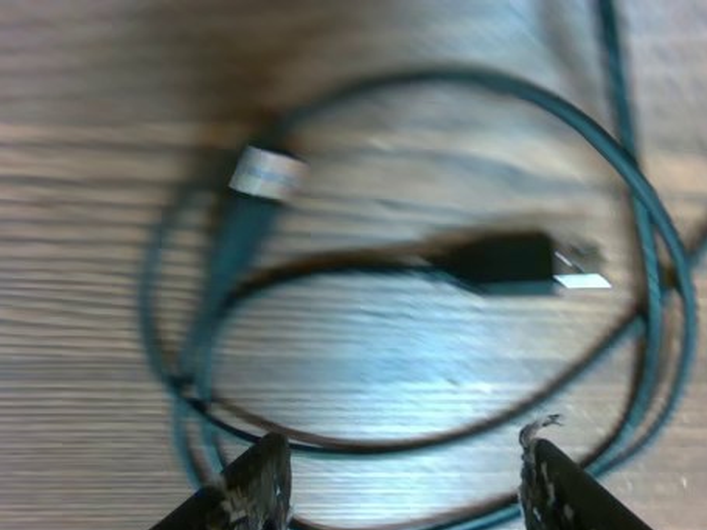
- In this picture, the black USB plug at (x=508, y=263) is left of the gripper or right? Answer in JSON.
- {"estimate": "right"}
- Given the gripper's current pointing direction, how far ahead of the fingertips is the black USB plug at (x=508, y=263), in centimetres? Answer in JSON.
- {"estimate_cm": 6}
